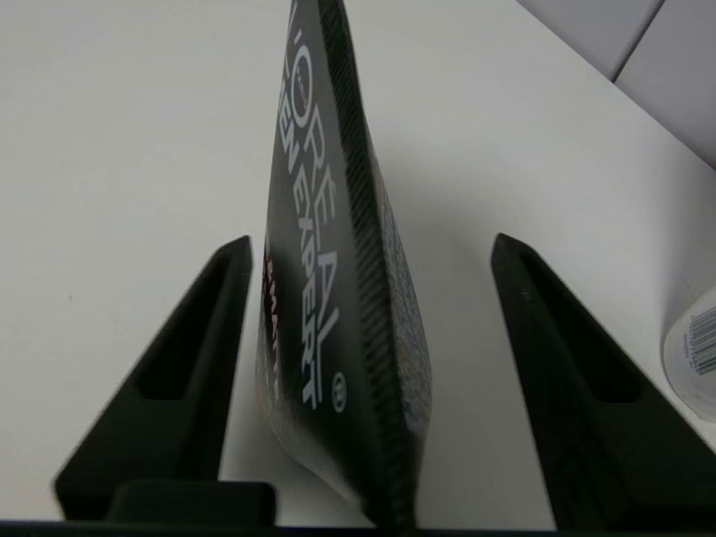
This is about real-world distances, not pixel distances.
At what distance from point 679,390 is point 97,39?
0.995 ft

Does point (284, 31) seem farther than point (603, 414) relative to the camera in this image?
Yes

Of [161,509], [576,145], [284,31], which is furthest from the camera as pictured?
[284,31]

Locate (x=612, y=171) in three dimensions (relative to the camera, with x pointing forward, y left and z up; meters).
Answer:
(0.218, -0.111, 0.042)

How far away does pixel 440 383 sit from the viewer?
0.169 metres

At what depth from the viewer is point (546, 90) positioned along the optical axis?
0.241 m

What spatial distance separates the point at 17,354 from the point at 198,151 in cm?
10.8

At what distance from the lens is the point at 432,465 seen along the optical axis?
6.12 inches

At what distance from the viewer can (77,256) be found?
0.183 m

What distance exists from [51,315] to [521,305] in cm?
16.2

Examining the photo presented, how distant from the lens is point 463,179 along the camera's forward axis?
0.212 meters

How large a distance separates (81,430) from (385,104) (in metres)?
0.185

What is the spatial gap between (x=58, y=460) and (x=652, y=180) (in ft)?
0.836

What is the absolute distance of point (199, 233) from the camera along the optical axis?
0.629 ft

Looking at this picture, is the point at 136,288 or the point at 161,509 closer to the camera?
the point at 161,509

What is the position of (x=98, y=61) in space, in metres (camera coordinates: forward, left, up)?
(0.237, 0.132, 0.105)

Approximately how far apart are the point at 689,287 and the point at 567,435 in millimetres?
139

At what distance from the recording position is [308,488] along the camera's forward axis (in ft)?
0.491

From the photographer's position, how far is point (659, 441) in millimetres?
77

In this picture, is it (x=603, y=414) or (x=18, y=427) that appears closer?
(x=603, y=414)

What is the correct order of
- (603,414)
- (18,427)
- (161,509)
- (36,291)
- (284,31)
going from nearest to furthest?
1. (161,509)
2. (603,414)
3. (18,427)
4. (36,291)
5. (284,31)

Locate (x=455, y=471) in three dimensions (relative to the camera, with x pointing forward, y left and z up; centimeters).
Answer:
(15.5, -3.1, -6.4)

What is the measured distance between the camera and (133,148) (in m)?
0.211
